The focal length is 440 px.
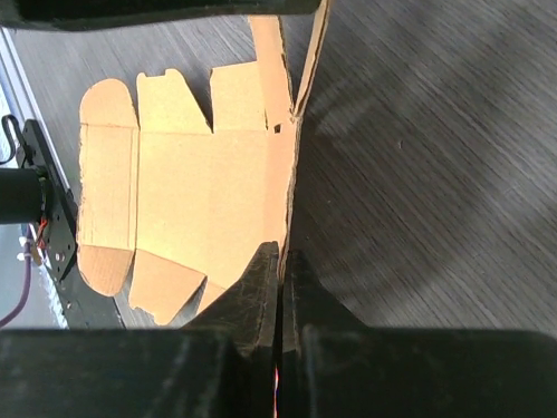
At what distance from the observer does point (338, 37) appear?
0.23 m

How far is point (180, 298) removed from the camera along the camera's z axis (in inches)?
11.86

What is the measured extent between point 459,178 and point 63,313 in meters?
0.46

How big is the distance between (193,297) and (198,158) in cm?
9.4

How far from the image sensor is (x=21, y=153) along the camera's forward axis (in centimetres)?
53.9

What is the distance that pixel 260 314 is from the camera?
0.09 m

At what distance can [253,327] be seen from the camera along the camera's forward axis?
7.9 cm

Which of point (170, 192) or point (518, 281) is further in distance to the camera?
point (170, 192)

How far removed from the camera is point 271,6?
0.390ft

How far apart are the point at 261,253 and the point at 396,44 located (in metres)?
0.14

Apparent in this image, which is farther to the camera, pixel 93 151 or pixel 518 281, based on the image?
pixel 93 151

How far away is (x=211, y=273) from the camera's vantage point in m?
0.28

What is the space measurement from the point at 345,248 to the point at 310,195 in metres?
0.04

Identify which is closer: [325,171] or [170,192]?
[325,171]

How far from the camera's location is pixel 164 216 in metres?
0.30

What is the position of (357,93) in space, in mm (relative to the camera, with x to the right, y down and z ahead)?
(41, -60, 224)

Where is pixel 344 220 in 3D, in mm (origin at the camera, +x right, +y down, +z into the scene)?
(35, 6, 233)

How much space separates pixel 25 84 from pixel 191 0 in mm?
553

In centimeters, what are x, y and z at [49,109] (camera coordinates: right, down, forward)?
(-26.6, -11.6, 51.0)

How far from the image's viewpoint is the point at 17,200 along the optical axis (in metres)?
0.47

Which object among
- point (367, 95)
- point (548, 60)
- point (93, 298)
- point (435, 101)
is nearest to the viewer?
point (548, 60)

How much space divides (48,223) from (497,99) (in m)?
0.48

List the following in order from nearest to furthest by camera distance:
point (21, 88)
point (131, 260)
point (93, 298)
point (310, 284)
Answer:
point (310, 284)
point (131, 260)
point (93, 298)
point (21, 88)
